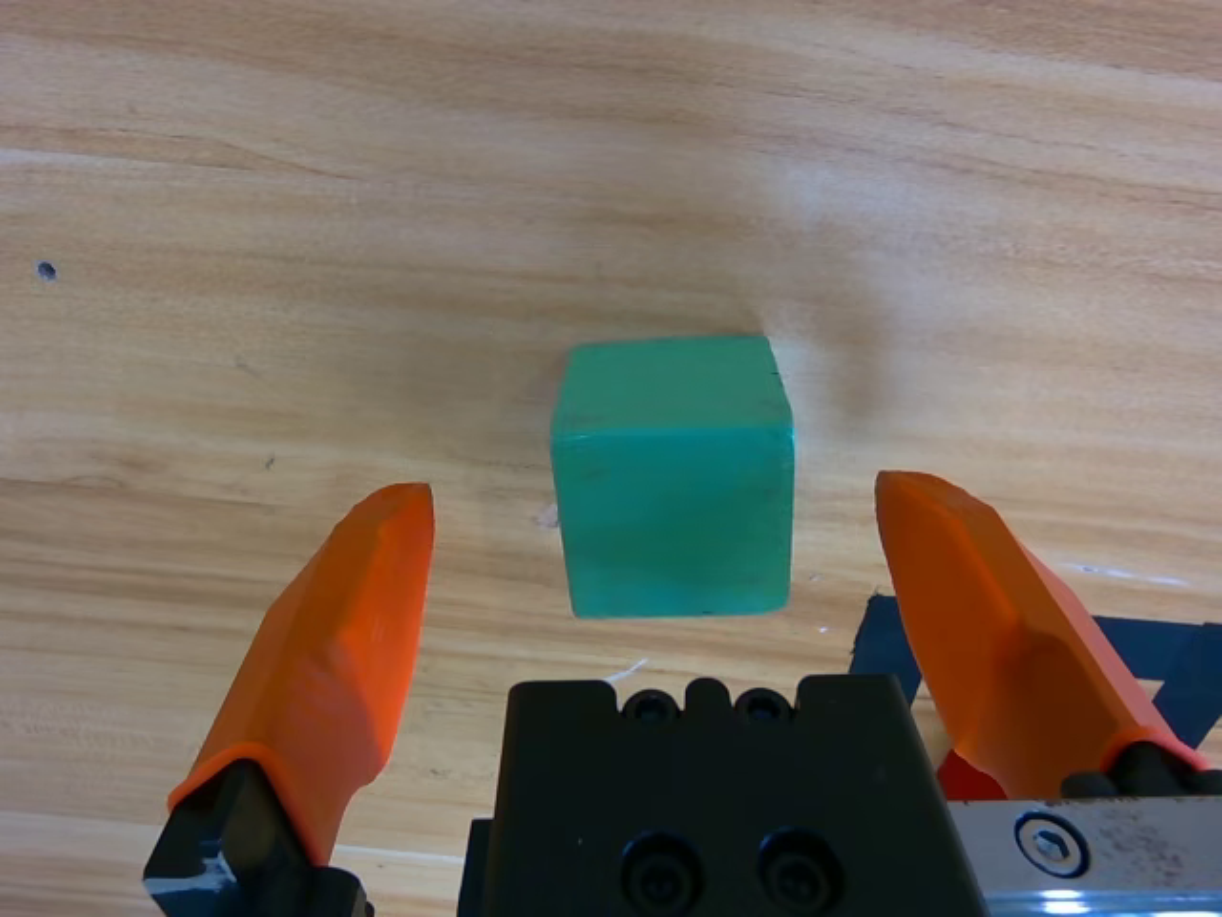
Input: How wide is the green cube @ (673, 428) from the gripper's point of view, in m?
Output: Around 0.039 m across.
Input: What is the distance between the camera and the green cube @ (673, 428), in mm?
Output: Approximately 122 mm.
